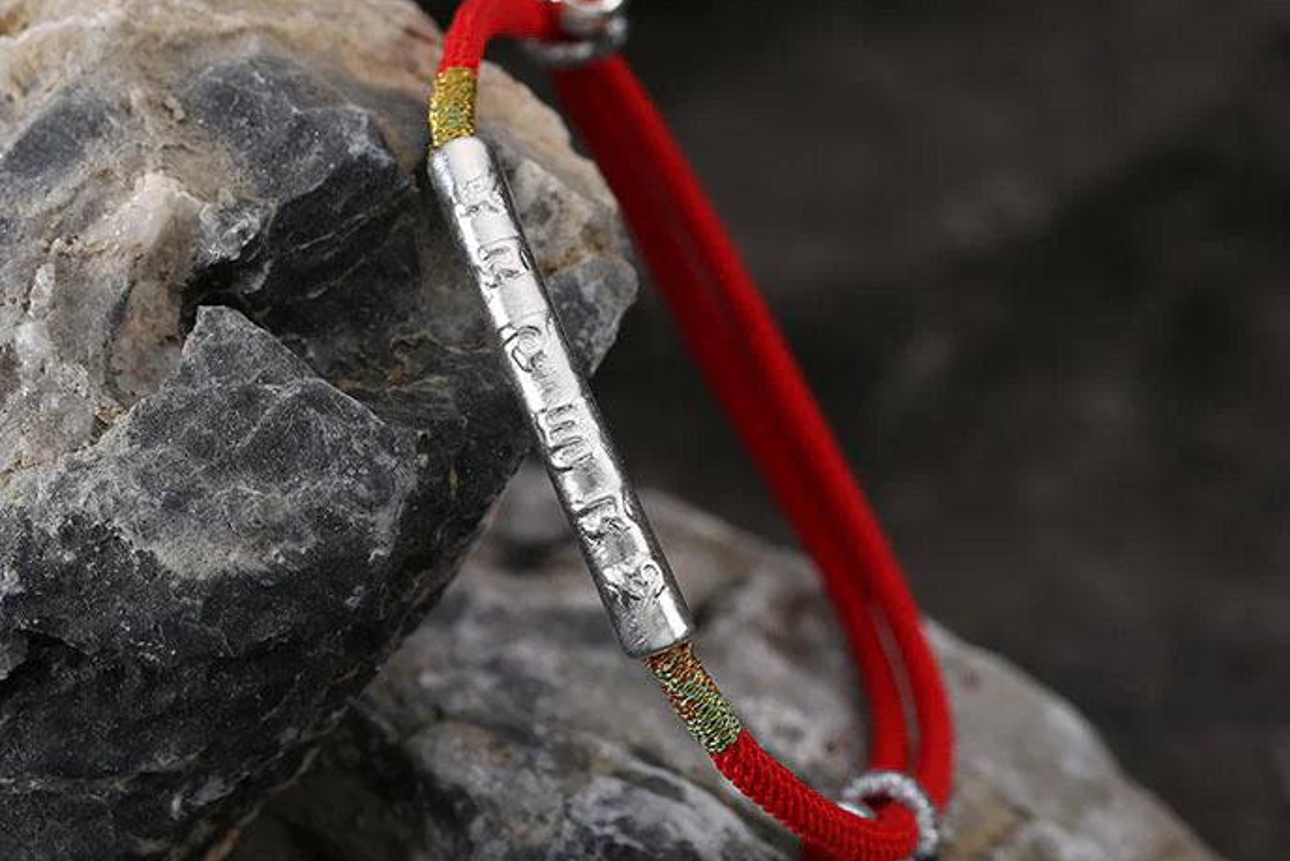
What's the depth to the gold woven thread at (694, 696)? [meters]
0.176
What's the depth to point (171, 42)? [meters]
0.179
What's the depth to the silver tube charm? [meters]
0.172
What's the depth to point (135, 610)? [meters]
0.162
